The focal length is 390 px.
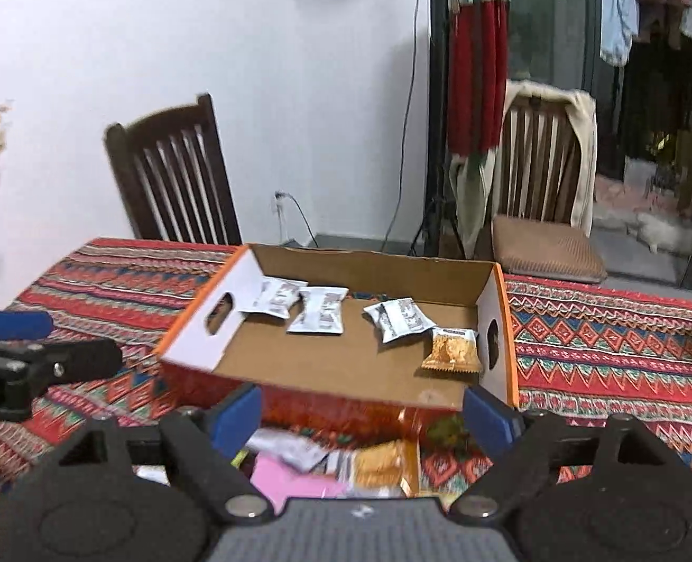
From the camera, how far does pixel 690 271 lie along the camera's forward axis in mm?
1615

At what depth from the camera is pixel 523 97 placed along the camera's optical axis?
118.1 centimetres

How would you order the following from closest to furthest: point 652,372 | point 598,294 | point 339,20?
point 652,372 → point 598,294 → point 339,20

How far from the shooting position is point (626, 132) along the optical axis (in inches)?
98.93

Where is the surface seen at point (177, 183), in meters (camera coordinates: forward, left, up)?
(0.960, 0.450, 0.261)

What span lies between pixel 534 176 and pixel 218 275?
127.0 centimetres

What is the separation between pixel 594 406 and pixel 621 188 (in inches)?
128.34

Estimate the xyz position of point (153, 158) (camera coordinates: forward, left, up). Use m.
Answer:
(0.854, 0.476, 0.305)

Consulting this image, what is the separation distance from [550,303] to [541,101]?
1.055 meters

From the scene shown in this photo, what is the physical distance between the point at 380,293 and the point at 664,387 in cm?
37.8

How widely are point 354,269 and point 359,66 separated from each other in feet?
4.657

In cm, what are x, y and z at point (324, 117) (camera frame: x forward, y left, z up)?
(170.6, 10.3, 75.6)

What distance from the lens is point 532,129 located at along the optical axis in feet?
4.034

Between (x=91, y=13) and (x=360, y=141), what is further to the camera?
(x=360, y=141)

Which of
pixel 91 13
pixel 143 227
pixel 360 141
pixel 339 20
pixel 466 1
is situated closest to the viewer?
pixel 91 13

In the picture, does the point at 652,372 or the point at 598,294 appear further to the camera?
the point at 598,294

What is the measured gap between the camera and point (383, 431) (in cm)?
30.6

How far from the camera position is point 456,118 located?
123.6cm

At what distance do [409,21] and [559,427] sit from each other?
5.800 ft

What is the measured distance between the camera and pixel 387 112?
1652 mm

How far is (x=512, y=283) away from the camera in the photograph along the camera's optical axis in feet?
1.713

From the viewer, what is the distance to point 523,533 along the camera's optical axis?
0.145 feet

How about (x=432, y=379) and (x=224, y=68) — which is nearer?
(x=432, y=379)
